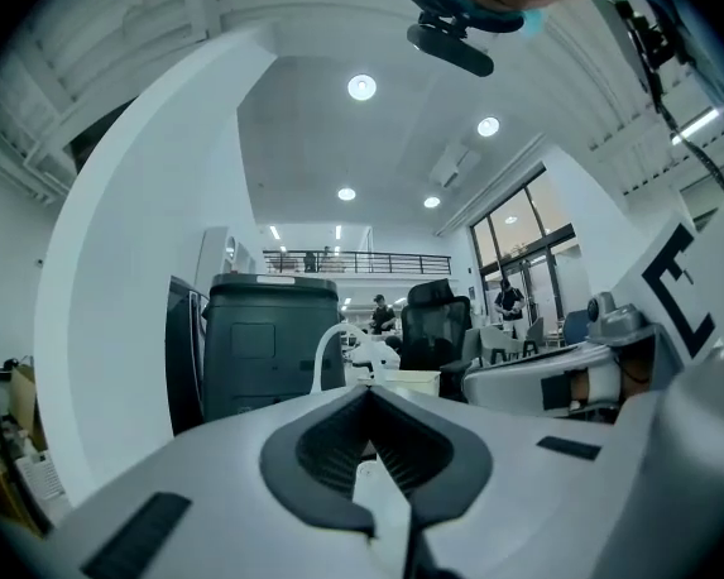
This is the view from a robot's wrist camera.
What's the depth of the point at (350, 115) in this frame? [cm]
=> It's roughly 319.4 cm from the lens.
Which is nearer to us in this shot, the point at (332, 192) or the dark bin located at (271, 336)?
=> It looks like the dark bin located at (271, 336) is nearer.
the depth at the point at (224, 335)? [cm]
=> Roughly 56.3 cm.
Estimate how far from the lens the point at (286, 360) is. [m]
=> 0.613 m or so.
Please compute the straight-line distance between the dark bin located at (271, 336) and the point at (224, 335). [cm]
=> Roughly 16.4 cm.
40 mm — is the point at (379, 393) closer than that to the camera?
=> no
